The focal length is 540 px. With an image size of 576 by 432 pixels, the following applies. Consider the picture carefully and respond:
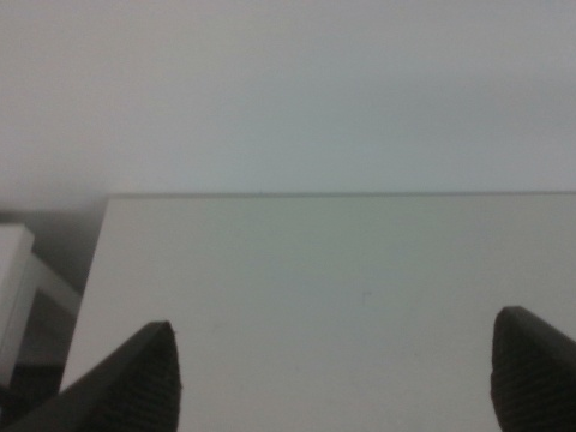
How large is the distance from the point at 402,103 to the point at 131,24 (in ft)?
0.77

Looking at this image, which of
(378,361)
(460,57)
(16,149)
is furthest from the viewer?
(16,149)

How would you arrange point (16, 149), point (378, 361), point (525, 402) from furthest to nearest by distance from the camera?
point (16, 149)
point (378, 361)
point (525, 402)

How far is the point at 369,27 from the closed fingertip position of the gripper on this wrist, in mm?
352

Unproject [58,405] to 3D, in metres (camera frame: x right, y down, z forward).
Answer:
(-0.036, 0.029, 0.087)

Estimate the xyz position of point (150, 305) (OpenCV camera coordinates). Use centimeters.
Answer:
(-13.8, 9.0, 56.0)

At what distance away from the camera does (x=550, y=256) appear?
1.828ft

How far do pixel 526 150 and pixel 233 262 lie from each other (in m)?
0.32

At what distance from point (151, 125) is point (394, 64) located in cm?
23.5

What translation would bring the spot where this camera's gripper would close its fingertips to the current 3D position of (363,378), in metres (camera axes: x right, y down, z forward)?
(0.057, 0.117, 0.374)

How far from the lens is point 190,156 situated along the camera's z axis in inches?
22.28

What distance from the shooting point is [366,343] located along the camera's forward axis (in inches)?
20.06

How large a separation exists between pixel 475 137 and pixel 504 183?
91mm

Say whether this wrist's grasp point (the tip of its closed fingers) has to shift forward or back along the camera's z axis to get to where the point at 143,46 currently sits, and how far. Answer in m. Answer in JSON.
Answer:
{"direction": "forward", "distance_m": 0.328}

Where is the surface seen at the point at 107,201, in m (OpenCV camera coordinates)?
(-0.207, -0.017, 0.642)

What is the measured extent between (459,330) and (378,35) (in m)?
0.28

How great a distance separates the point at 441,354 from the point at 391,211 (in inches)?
6.49

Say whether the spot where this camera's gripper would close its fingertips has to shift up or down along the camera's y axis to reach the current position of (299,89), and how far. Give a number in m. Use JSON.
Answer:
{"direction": "up", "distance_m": 0.142}

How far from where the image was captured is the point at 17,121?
0.53 metres

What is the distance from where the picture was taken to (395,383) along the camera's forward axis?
1.598ft

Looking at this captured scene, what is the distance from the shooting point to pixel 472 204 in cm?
59.6

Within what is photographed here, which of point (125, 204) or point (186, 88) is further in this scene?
point (125, 204)

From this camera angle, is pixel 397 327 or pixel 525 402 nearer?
pixel 525 402

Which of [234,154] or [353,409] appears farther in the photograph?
[234,154]

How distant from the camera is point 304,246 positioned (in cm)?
57.4

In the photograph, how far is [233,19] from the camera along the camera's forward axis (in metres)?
0.42

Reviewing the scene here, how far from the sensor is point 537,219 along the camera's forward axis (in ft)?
1.91
